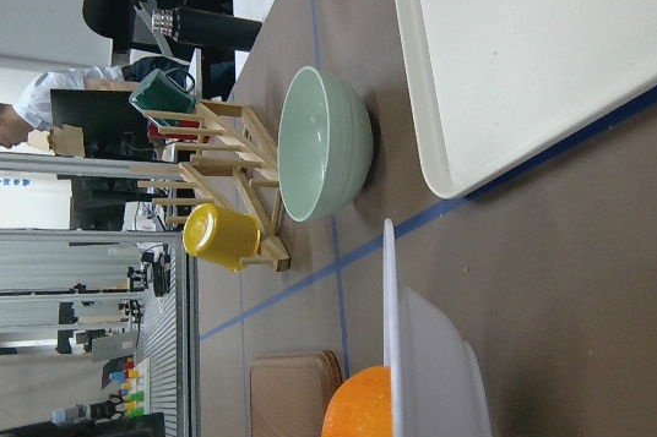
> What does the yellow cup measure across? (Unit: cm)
6.3 cm
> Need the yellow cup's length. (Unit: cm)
9.3 cm
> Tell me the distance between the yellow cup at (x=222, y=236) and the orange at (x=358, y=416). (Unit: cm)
43.0 cm
